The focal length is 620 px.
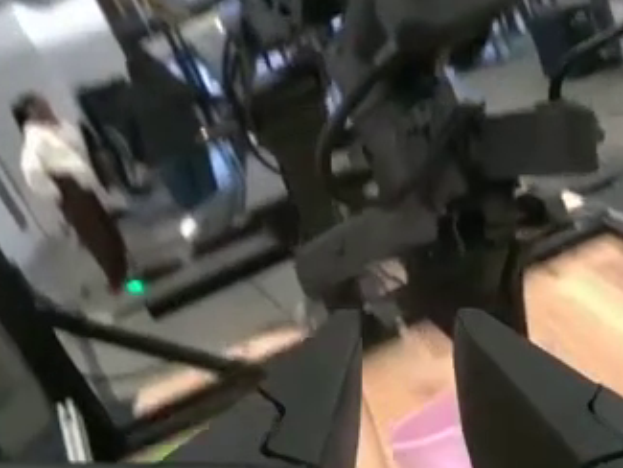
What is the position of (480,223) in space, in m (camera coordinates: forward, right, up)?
(0.295, 0.082, 0.005)

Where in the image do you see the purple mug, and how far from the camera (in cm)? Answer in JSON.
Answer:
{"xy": [434, 455], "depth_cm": 23.9}

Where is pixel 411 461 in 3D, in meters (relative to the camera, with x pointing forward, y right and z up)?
(0.252, 0.041, -0.093)

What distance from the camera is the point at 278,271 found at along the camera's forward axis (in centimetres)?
129.1

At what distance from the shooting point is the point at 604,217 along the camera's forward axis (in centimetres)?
85.0

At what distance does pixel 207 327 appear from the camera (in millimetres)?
1202

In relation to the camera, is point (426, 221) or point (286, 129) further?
point (286, 129)

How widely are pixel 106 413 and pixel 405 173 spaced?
674 millimetres

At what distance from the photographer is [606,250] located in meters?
0.795

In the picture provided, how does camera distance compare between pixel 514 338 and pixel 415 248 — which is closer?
pixel 514 338

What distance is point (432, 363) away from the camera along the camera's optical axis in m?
0.732

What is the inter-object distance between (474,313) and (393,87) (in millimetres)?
219

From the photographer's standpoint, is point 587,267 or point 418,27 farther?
point 587,267

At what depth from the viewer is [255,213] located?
1301mm

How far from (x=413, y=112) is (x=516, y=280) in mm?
102

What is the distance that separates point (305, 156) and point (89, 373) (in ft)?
1.406

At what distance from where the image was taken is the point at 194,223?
157.4 centimetres

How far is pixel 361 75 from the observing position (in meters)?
0.304
